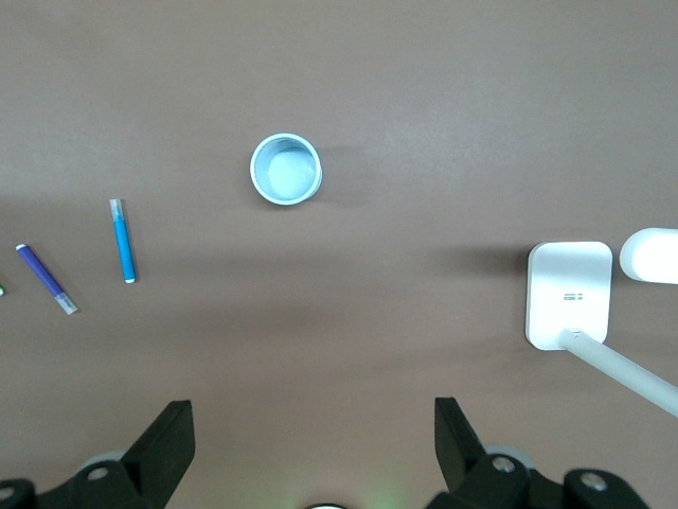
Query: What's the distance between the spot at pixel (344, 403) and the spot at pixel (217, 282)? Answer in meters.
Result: I get 0.287 m.
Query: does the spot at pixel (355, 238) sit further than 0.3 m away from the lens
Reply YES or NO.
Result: YES
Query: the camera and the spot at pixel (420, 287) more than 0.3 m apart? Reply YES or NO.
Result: YES
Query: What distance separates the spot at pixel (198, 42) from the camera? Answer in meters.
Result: Close to 0.590 m.
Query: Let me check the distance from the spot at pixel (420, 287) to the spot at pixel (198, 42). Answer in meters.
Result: Roughly 0.490 m.
